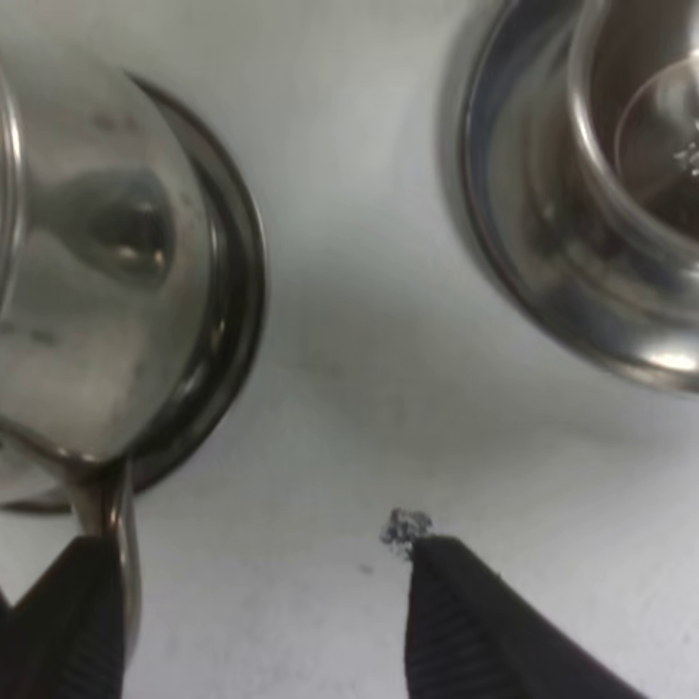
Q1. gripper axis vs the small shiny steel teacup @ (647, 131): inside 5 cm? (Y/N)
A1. N.

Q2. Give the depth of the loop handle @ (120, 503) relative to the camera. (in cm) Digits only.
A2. 17.7

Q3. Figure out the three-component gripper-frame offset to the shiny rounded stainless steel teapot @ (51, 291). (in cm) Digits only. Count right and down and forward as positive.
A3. (-2.7, -4.1, 0.1)

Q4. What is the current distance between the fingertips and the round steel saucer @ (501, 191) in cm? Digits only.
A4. 8.7

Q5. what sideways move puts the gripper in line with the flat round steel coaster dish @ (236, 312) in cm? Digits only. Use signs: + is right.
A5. -0.5

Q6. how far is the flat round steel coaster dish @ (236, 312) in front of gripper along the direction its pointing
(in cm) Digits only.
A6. 6.4

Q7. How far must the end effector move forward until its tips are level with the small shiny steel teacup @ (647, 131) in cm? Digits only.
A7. 6.3

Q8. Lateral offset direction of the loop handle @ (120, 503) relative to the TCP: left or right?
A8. left

